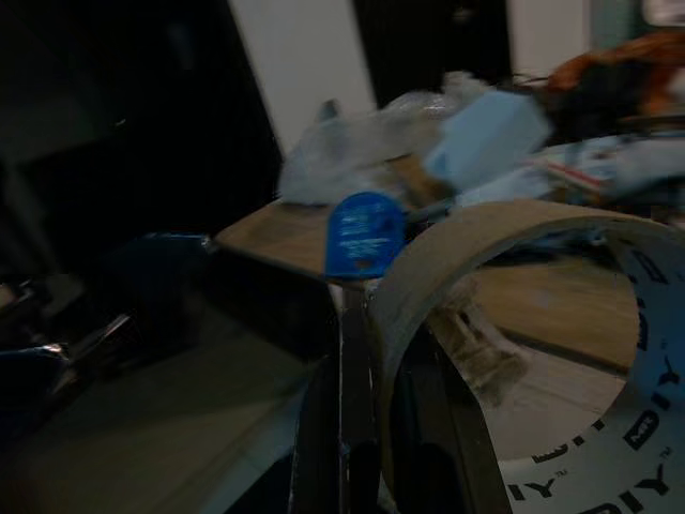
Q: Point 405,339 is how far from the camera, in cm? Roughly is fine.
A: 8 cm
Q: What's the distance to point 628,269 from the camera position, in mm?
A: 115 mm
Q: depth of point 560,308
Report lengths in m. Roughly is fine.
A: 0.27 m
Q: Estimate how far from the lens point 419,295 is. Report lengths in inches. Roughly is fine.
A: 3 in
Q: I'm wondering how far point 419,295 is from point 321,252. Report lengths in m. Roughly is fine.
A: 0.37 m
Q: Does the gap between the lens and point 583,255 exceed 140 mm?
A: Yep
